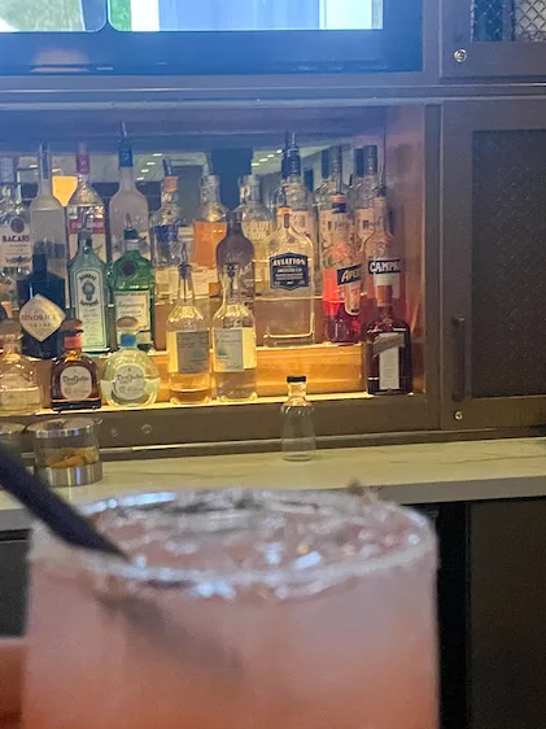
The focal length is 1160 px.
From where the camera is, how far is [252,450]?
96.6 inches

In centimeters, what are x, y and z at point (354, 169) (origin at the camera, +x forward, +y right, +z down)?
(270, 19, -44)

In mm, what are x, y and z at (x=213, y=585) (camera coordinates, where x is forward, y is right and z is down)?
(467, -24, 90)

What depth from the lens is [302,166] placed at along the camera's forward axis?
108 inches

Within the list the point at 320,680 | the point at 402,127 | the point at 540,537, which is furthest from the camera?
the point at 402,127

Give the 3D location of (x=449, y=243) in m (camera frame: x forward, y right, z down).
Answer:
(2.44, 0.37, -0.25)

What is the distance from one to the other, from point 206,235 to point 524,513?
976 millimetres

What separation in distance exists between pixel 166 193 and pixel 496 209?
73 centimetres

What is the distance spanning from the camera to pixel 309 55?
2.40 metres

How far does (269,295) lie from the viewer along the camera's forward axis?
2649mm

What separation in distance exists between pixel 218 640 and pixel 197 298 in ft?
7.09

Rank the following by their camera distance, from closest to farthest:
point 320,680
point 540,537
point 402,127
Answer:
point 320,680
point 540,537
point 402,127

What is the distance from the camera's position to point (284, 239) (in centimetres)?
265

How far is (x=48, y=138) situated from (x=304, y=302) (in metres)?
0.68

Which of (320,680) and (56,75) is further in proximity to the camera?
(56,75)

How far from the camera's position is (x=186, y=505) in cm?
61

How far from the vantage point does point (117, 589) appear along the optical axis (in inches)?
18.6

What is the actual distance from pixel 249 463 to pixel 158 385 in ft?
0.99

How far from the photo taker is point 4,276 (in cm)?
256

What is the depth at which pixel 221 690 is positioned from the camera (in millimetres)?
468

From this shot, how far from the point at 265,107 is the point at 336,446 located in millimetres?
712

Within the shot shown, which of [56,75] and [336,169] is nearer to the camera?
[56,75]

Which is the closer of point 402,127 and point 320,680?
point 320,680
